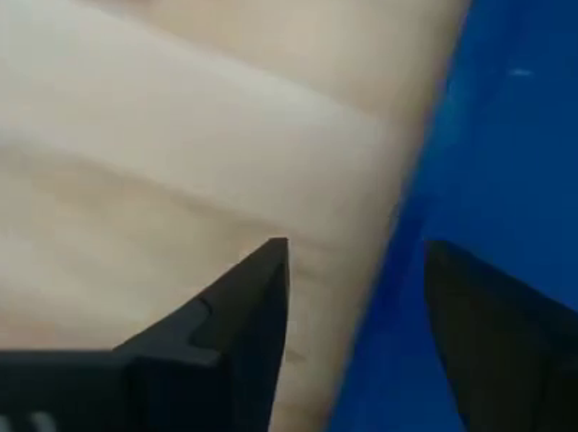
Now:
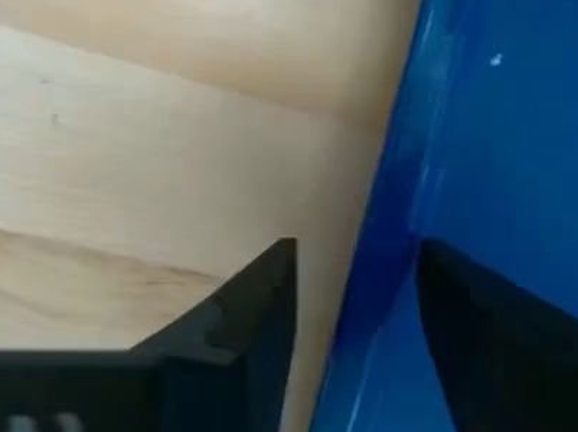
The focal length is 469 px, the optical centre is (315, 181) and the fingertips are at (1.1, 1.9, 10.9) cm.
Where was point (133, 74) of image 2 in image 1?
[239, 71]
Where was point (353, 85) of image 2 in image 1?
[404, 95]
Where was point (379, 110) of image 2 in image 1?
[422, 115]
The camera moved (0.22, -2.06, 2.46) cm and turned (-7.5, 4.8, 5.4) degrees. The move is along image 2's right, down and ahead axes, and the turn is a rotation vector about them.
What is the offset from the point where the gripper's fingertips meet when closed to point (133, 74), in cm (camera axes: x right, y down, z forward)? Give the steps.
In image 1: (239, 71)
Lens distortion: small
Corrected for the turn = (239, 71) rotated by (7.5, -4.8, -5.4) degrees = (180, 11)
Parallax in y = 11 − 74 = -63 px
Pixels from centre = 11 − 181 = -170 px
Depth = (focal length × move down − pixels from centre × move ahead) ÷ parallax = (469 × (-2.06) − (-170) × 2.46) ÷ (-63) = (-966.14 − (-418.2)) ÷ (-63) = -547.94 ÷ (-63) = 8.7 cm
Right of the camera = (x − centre x) × depth ÷ focal length = (133 − 315) × 8.7 ÷ 469 = -3.4 cm
Down from the camera = (y − centre y) × depth ÷ focal length = (74 − 181) × 8.7 ÷ 469 = -2.0 cm
From the fingertips = (right, down, depth) − fingertips = (-3.4, -2.0, 8.7) − (1.1, 1.9, 10.9) = (-4.5, -3.9, -2.2) cm
Would closing now pinch that exact spot? no
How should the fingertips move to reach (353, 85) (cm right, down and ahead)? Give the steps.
In image 1: (404, 95)
Lens distortion: small
Corrected for the turn = (404, 95) rotated by (7.5, -4.8, -5.4) degrees = (355, 25)
Parallax in y = 25 − 85 = -60 px
Pixels from centre = 25 − 181 = -156 px
Depth = (focal length × move down − pixels from centre × move ahead) ÷ parallax = (469 × (-2.06) − (-156) × 2.46) ÷ (-60) = (-966.14 − (-383.76)) ÷ (-60) = -582.38 ÷ (-60) = 9.7 cm
Right of the camera = (x − centre x) × depth ÷ focal length = (353 − 315) × 9.7 ÷ 469 = 0.8 cm
Down from the camera = (y − centre y) × depth ÷ focal length = (85 − 181) × 9.7 ÷ 469 = -2.0 cm
From the fingertips = (right, down, depth) − fingertips = (0.8, -2.0, 9.7) − (1.1, 1.9, 10.9) = (-0.3, -3.9, -1.2) cm
Would closing now pinch that exact spot? no
